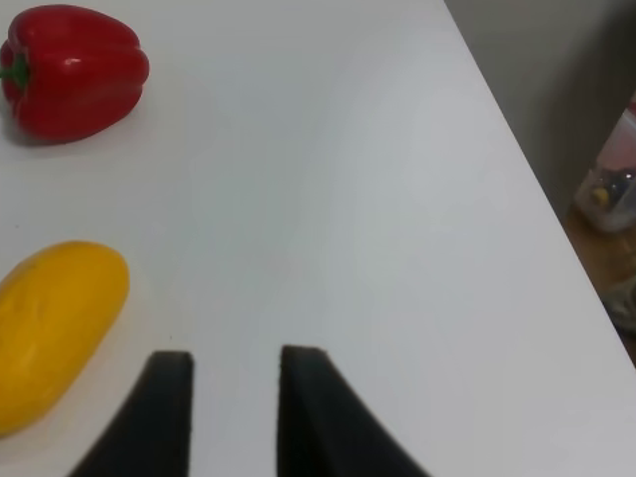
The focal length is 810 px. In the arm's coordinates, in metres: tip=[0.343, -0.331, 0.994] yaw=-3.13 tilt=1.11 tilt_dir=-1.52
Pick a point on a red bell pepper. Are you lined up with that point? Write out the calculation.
Red bell pepper: at (74, 69)
Going straight down, the gripper lands: below the image
Offset right in the image ≈ -0.100 m
Offset up in the image ≈ 0.326 m
Image right, in the arm's axes = (cos(yaw), sin(yaw)) = (cos(-3.13), sin(-3.13)) = (-1.000, -0.012)
Image up, in the arm's axes = (-sin(yaw), cos(yaw)) = (0.012, -1.000)
Move = offset right * image right + offset up * image up = -0.100 * (-1.000, -0.012) + 0.326 * (0.012, -1.000) = (0.104, -0.325) m
Goal = tip + move = (0.343, -0.331) + (0.104, -0.325) = (0.447, -0.656) m
Length of the move = sqrt(0.104^2 + (-0.325)^2) = 0.341 m
Lined up (within 0.02 m)? 0.341 >= 0.02, so no
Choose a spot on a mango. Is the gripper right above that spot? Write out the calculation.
Mango: at (30, 336)
Going straight down, the gripper lands: below the image
Offset right in the image ≈ -0.105 m
Offset up in the image ≈ 0.151 m
Image right, in the arm's axes = (cos(yaw), sin(yaw)) = (cos(-3.13), sin(-3.13)) = (-1.000, -0.012)
Image up, in the arm's axes = (-sin(yaw), cos(yaw)) = (0.012, -1.000)
Move = offset right * image right + offset up * image up = -0.105 * (-1.000, -0.012) + 0.151 * (0.012, -1.000) = (0.107, -0.150) m
Goal = tip + move = (0.343, -0.331) + (0.107, -0.150) = (0.450, -0.481) m
Length of the move = sqrt(0.107^2 + (-0.150)^2) = 0.184 m
Lined up (within 0.02 m)? 0.184 >= 0.02, so no
